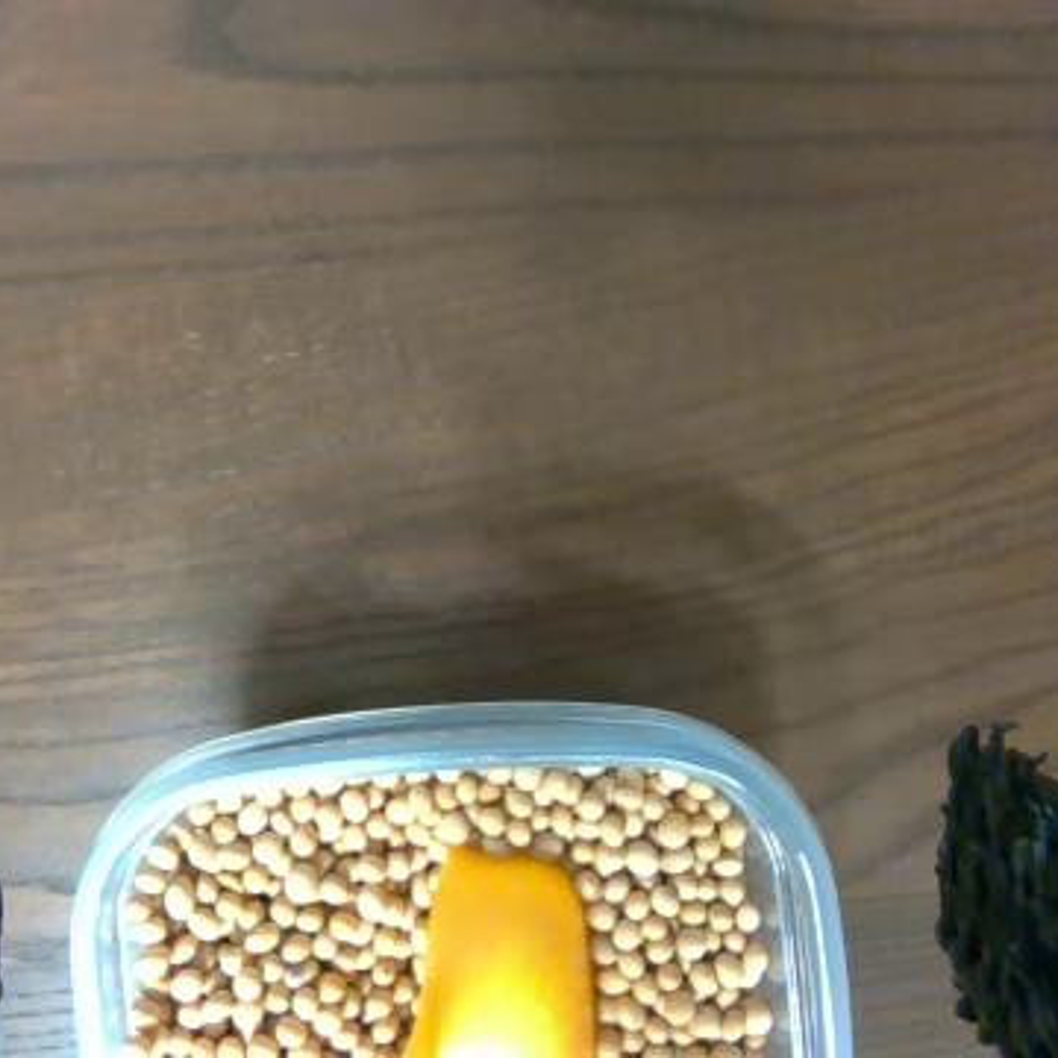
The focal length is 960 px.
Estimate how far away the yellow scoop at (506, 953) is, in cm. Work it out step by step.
Actual span ≈ 3.3 cm
Edges: (427, 953), (586, 953)
Apparent span = 586 - 427 = 159 px
Distance = focal length × actual span / apparent span = 960 × 3.3 / 159 = 19.9 cm
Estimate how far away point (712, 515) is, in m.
0.26
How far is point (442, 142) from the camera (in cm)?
26.3
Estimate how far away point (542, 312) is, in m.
0.26
